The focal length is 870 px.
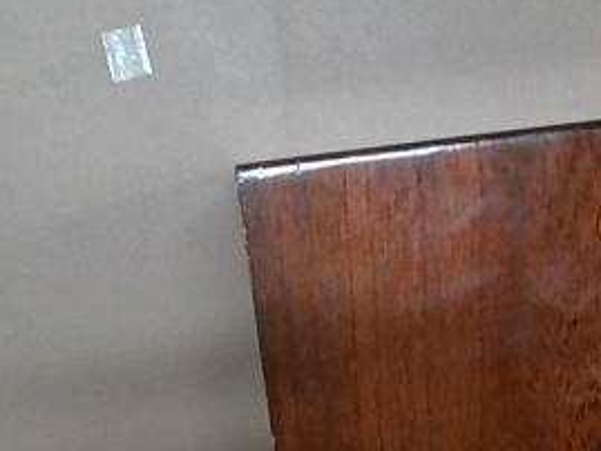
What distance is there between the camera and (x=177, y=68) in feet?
1.799

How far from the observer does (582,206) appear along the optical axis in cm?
35.4

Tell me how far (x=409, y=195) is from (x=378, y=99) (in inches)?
8.59

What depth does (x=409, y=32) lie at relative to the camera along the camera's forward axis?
55.6 centimetres

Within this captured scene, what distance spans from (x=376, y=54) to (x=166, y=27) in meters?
0.129

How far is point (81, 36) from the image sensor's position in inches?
21.39

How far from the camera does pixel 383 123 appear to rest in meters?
0.558

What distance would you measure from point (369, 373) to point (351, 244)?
0.054 meters

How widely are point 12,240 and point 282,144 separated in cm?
18.0

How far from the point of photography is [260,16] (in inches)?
21.63

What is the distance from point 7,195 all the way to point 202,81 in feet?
0.460

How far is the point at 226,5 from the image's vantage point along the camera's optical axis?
1.797 feet

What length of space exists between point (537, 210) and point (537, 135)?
0.030 m

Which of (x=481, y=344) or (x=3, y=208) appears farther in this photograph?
(x=3, y=208)

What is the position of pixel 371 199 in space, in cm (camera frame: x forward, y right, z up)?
(34.8, 2.8, 0.9)

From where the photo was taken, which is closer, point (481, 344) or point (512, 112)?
point (481, 344)

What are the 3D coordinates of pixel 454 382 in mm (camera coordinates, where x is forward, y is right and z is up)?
(355, 64, -65)

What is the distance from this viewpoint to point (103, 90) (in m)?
0.546

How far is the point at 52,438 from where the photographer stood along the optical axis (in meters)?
0.557

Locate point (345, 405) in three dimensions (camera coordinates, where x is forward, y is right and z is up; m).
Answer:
(0.352, 0.018, -0.074)

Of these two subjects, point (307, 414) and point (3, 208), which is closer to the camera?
point (307, 414)
